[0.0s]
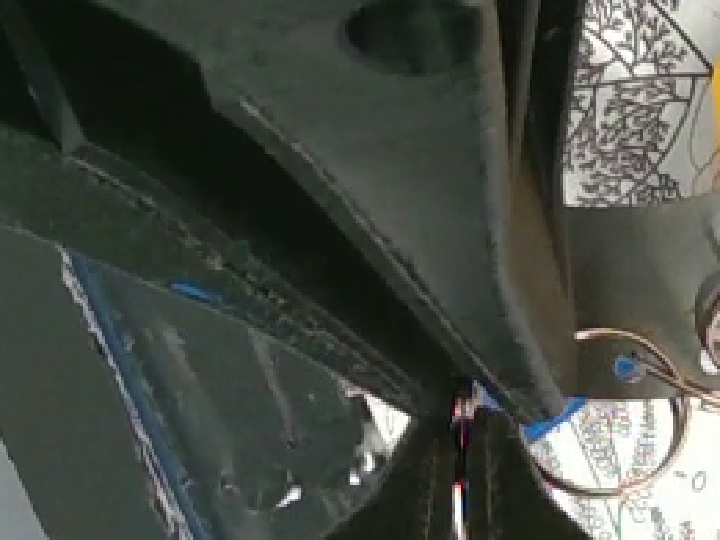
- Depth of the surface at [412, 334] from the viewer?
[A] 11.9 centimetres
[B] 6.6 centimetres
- A
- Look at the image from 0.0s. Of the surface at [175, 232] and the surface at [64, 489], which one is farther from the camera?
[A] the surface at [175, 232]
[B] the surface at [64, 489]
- B
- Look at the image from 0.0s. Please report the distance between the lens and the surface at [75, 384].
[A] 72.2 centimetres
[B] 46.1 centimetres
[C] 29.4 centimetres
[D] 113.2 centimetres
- C
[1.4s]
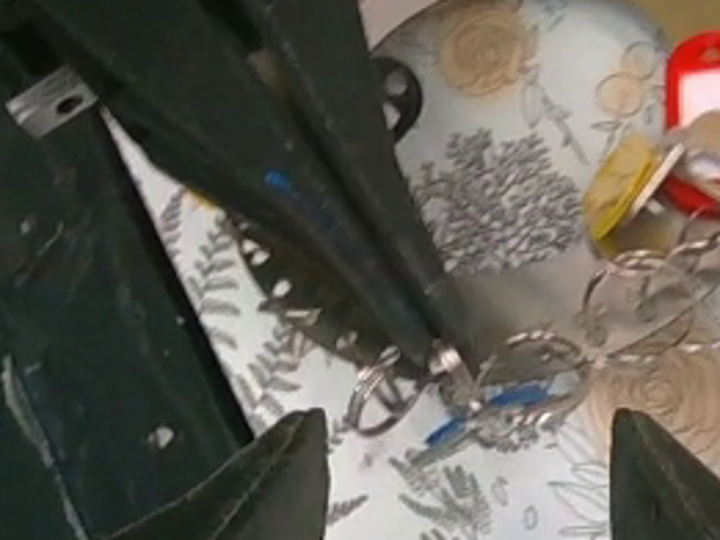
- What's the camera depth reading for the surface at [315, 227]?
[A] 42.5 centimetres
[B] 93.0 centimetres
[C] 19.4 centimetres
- C
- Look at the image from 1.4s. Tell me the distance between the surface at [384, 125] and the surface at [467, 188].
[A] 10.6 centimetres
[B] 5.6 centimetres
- A
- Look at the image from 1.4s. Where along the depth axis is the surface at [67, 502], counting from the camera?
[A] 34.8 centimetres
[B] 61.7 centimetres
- A
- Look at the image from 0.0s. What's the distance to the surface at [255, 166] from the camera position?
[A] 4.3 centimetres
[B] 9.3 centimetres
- B
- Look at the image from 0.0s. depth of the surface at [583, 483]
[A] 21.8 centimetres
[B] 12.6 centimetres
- A
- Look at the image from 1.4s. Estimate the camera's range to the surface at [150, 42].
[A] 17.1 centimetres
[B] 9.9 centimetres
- A
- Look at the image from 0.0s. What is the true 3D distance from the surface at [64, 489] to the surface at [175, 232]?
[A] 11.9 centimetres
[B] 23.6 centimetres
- B
